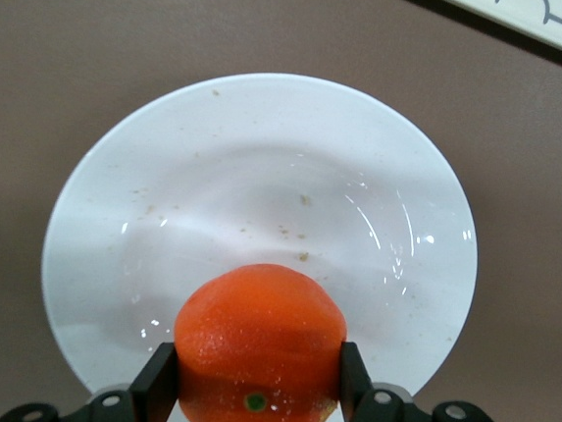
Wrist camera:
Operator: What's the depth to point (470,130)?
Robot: 21.8 centimetres.
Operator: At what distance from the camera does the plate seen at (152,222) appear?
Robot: 20.4 centimetres.
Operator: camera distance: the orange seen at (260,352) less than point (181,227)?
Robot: Yes.
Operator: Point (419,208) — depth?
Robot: 20.2 centimetres.
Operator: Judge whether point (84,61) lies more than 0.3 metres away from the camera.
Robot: No.
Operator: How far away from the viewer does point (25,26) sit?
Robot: 17.8 centimetres.
